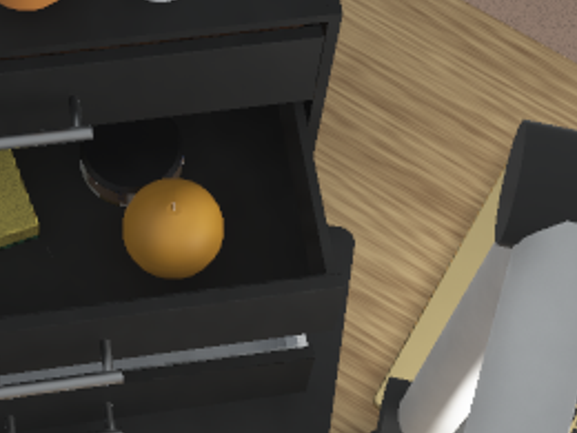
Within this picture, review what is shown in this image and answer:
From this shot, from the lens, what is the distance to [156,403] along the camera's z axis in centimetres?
151.5

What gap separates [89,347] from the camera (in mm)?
1295

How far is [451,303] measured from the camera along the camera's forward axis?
1612mm

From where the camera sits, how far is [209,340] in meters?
1.33

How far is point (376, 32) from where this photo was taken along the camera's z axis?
1744 millimetres

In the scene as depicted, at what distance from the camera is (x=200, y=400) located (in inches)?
60.32

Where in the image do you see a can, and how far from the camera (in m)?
[129, 156], 1.367 m

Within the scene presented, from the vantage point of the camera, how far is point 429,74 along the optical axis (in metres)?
1.73

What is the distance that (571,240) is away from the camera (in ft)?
2.68
